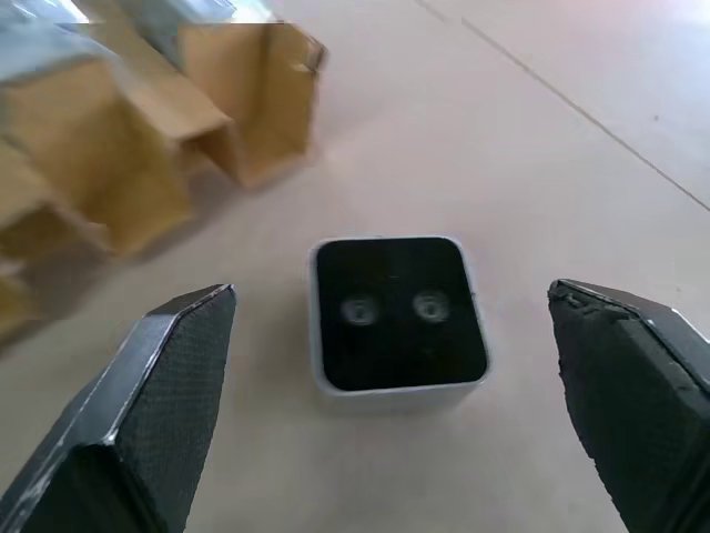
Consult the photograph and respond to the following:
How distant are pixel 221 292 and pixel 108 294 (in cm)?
5.5

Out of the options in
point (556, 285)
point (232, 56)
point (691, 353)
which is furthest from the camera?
point (232, 56)

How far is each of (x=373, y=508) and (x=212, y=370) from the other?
50mm

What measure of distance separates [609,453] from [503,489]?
3.4 cm

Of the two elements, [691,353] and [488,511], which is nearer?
[691,353]

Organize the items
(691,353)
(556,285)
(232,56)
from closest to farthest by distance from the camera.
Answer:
(691,353), (556,285), (232,56)

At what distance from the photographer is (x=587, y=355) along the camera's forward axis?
84 millimetres

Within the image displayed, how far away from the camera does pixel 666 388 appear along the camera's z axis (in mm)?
62

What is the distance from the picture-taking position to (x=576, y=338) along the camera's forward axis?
88 mm

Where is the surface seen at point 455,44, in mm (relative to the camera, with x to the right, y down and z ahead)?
(51, -108, 216)

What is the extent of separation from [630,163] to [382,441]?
0.153 m

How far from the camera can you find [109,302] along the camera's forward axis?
0.124 meters

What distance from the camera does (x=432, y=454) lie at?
0.352 feet

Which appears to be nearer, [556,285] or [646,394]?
[646,394]

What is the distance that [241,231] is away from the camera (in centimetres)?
14.1

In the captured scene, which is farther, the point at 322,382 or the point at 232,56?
the point at 232,56

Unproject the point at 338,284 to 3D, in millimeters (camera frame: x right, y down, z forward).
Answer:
(-3, 5, 114)

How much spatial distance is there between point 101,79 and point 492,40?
0.186 meters

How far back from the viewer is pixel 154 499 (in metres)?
0.061

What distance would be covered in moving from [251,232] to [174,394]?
78mm

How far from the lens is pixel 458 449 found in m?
0.108

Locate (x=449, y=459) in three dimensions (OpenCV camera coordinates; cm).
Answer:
(2.4, 4.7, 10.6)

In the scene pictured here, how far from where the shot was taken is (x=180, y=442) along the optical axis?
0.070 meters
